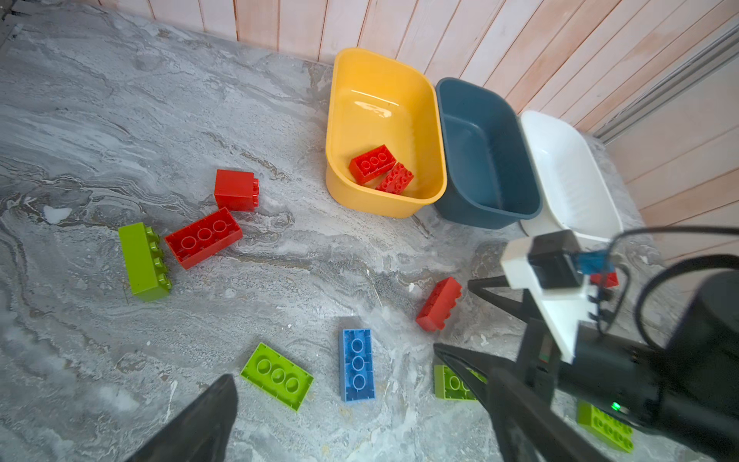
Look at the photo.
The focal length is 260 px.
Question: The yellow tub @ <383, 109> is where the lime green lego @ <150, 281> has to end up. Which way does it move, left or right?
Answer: right

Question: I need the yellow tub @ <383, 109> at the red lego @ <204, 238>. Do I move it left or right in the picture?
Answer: left

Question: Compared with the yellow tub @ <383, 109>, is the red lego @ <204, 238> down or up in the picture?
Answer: down

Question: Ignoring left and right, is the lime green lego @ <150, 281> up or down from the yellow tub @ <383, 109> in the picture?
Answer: down

